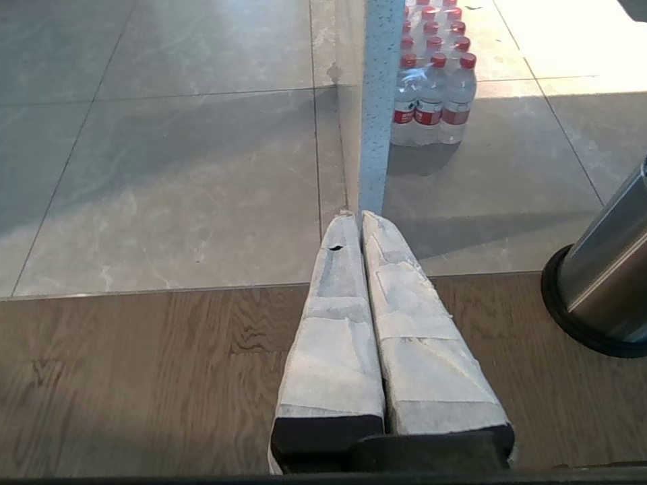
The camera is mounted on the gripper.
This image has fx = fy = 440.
Measured from the camera, the closer of the spot at pixel column 455, row 221 and the spot at pixel column 69, row 148 is the spot at pixel column 455, row 221.
The photo places the spot at pixel column 243, row 119 at a depth of 116.4cm.
The scene depth at the spot at pixel column 434, row 223 is 93.1cm.
The spot at pixel column 49, row 29 appears at a camera distance of 147.4cm.
